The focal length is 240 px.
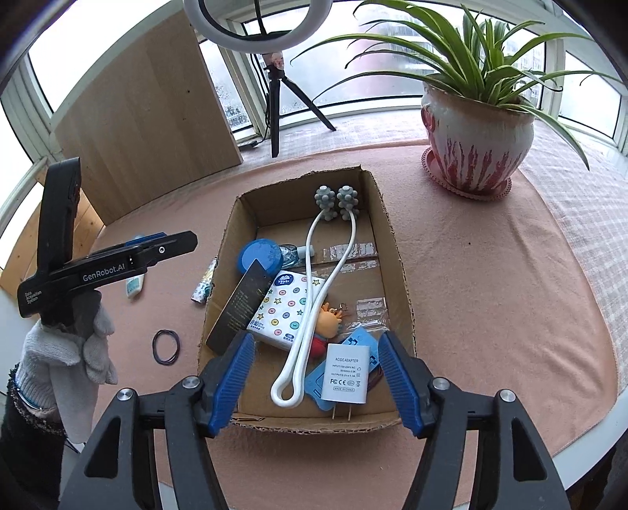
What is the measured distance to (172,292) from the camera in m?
0.320

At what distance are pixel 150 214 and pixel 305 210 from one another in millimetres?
429

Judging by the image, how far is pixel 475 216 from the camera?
0.264 meters

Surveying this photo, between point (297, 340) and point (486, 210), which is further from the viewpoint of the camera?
point (486, 210)

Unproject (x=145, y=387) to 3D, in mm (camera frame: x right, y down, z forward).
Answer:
(-234, 158, 245)

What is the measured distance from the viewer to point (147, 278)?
1.171 feet

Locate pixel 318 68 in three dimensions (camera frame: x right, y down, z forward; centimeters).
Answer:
(0.8, -48.0, 42.0)

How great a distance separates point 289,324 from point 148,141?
54.4 centimetres

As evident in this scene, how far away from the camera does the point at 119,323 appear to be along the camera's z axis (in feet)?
1.051

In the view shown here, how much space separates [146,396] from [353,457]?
182 millimetres

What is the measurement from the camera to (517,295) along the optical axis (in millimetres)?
198

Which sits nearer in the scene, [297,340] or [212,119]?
[297,340]

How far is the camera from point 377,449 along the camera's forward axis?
165 mm

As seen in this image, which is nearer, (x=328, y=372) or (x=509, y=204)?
(x=328, y=372)

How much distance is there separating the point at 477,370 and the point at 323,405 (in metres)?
0.147

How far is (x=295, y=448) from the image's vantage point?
180 mm

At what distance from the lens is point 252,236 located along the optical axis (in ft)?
1.028
